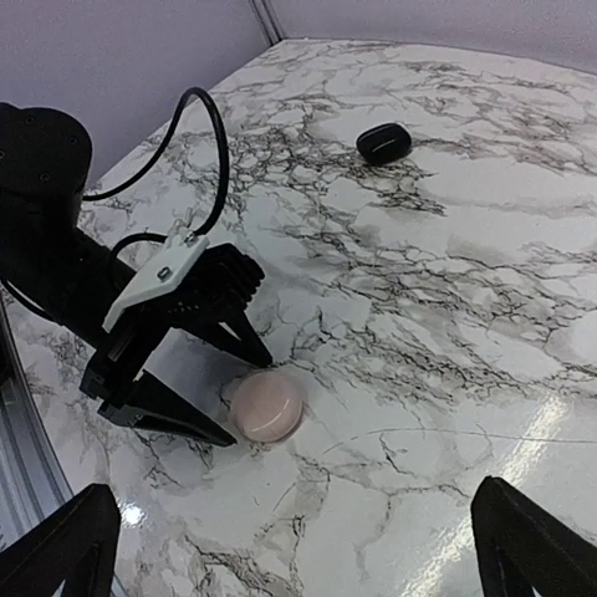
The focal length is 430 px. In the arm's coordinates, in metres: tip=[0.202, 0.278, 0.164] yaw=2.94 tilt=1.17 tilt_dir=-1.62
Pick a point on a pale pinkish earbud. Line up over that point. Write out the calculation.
Pale pinkish earbud: pixel (269, 403)
Going straight down, the gripper lands at: (390, 552)
Offset right in the picture: about -0.068 m
Offset up in the picture: about 0.102 m
Picture right, in the arm's axes = (cos(yaw), sin(yaw)) = (cos(2.94), sin(2.94)) = (-0.980, 0.200)
Picture up, in the arm's axes = (-sin(yaw), cos(yaw)) = (-0.200, -0.980)
Move = offset right * picture right + offset up * picture up = -0.068 * (-0.980, 0.200) + 0.102 * (-0.200, -0.980) = (0.046, -0.114) m
Goal = tip + move = (0.202, 0.278) + (0.046, -0.114) = (0.248, 0.164) m
Distance to move = sqrt(0.046^2 + (-0.114)^2) = 0.123 m
Lined up before the move (within 0.02 m)? 0.123 >= 0.02, so no
